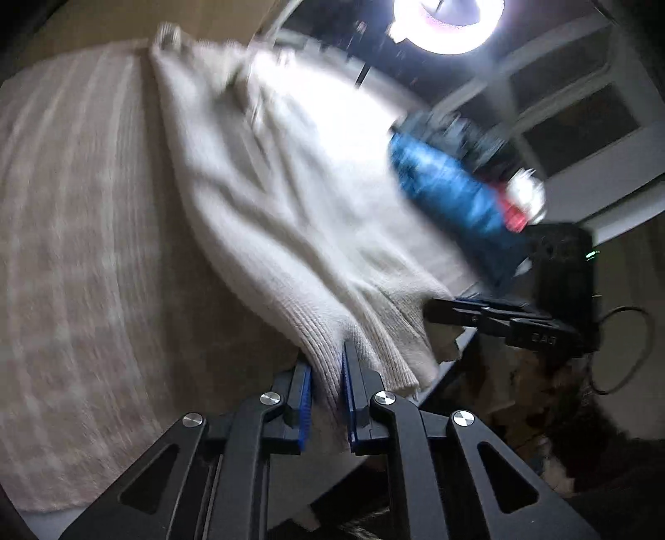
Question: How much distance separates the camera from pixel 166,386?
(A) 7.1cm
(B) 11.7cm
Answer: B

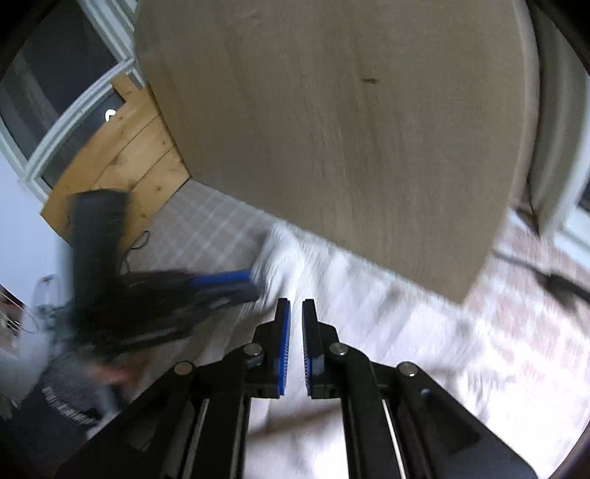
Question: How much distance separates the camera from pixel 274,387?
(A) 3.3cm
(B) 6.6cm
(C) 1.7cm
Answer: B

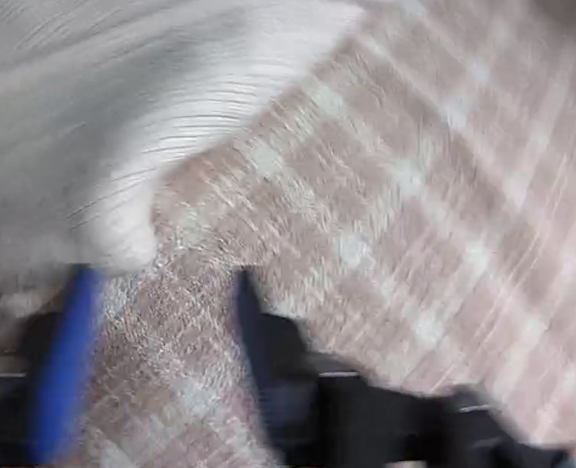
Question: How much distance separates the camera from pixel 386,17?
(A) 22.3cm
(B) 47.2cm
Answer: A

